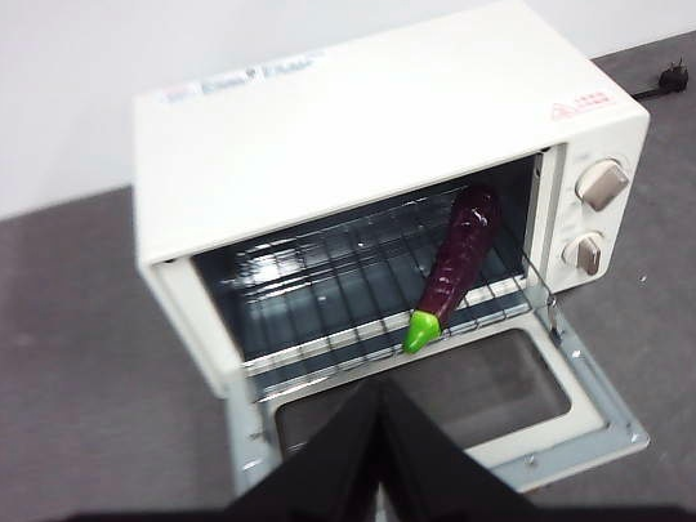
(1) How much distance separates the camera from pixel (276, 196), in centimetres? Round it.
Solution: 39 centimetres
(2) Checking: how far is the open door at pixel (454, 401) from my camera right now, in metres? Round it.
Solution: 0.50 metres
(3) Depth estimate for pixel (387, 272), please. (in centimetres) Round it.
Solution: 57 centimetres
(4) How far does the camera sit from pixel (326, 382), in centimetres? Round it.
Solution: 49 centimetres
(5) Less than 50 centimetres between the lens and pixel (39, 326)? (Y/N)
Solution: N
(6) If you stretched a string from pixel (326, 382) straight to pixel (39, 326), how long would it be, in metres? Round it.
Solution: 0.34 metres
